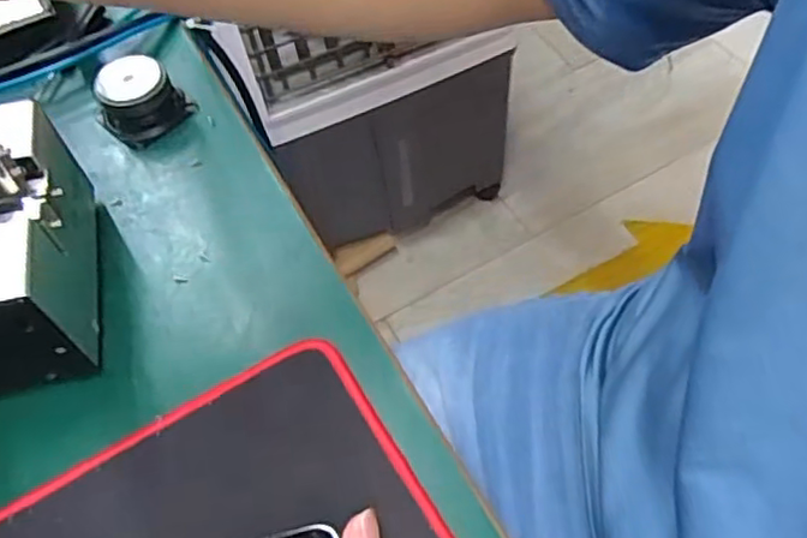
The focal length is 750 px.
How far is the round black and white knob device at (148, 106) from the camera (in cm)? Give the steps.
Edges: (112, 60), (163, 137)
Physical size ≈ 5.9 cm
Size in pixels = √((163 - 112)² + (137 - 60)²) = 92 px
Depth = focal length × physical size / size in pixels = 750 × 5.9 / 92 = 48.1 cm
